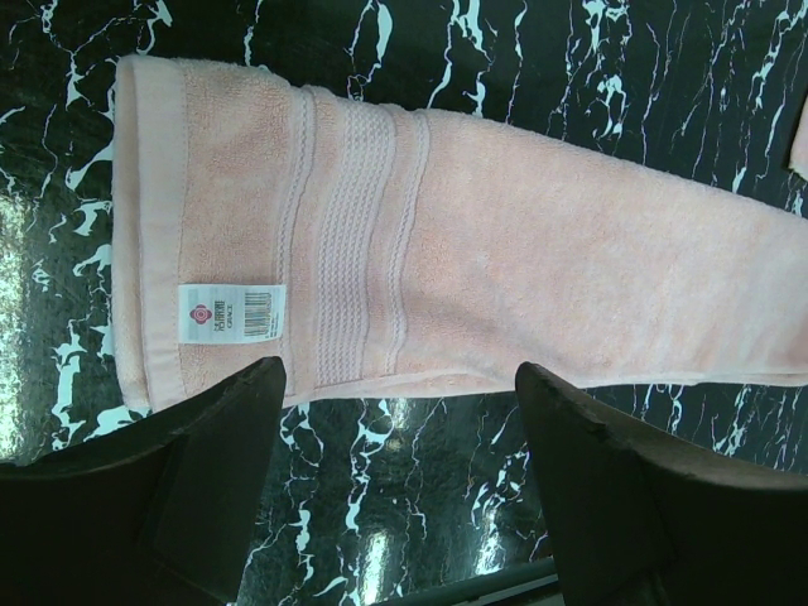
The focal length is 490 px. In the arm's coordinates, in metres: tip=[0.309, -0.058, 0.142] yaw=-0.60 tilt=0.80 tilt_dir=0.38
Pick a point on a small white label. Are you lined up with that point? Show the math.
Small white label: pixel (220, 314)
Going straight down, the gripper lands at: (286, 299)
Offset right in the image ≈ -0.032 m
Offset up in the image ≈ -0.004 m
Image right, in the arm's axes = (cos(yaw), sin(yaw)) = (cos(-0.60), sin(-0.60)) = (0.825, -0.565)
Image up, in the arm's axes = (-sin(yaw), cos(yaw)) = (0.565, 0.825)
Move = offset right * image right + offset up * image up = -0.032 * (0.825, -0.565) + (-0.004) * (0.565, 0.825) = (-0.029, 0.015) m
Target = tip + move = (0.309, -0.058) + (-0.029, 0.015) = (0.280, -0.043) m
Length of the move = sqrt((-0.029)^2 + 0.015^2) = 0.033 m
Lined up (within 0.02 m)? 0.033 >= 0.02, so no
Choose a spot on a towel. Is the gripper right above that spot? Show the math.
Towel: pixel (447, 249)
Going straight down, the gripper lands at: (286, 299)
Offset right in the image ≈ 0.094 m
Offset up in the image ≈ 0.022 m
Image right, in the arm's axes = (cos(yaw), sin(yaw)) = (cos(-0.60), sin(-0.60)) = (0.825, -0.565)
Image up, in the arm's axes = (-sin(yaw), cos(yaw)) = (0.565, 0.825)
Move = offset right * image right + offset up * image up = 0.094 * (0.825, -0.565) + 0.022 * (0.565, 0.825) = (0.090, -0.035) m
Target = tip + move = (0.309, -0.058) + (0.090, -0.035) = (0.399, -0.093) m
Length of the move = sqrt(0.090^2 + (-0.035)^2) = 0.097 m
Lined up (within 0.02 m)? 0.097 >= 0.02, so no
